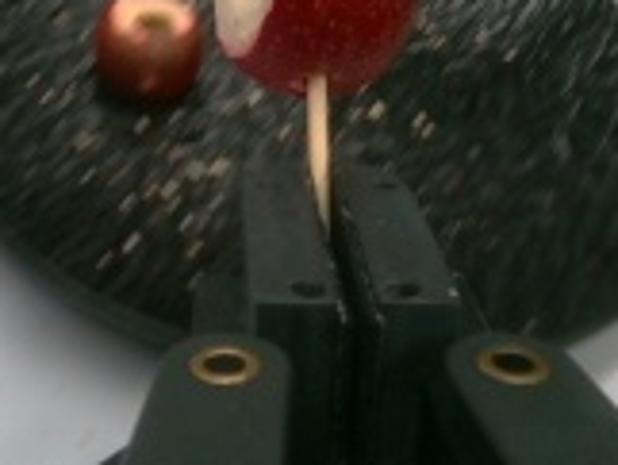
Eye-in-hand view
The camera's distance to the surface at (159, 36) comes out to 211 millimetres.
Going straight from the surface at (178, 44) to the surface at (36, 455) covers 108 millimetres.
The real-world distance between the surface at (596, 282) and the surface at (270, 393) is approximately 141 millimetres.
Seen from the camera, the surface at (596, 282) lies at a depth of 192 millimetres.
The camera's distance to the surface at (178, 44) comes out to 213 millimetres.
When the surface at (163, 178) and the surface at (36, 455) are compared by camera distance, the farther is the surface at (163, 178).
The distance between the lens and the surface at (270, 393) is 68 millimetres.
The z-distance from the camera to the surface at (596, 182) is 220 millimetres.
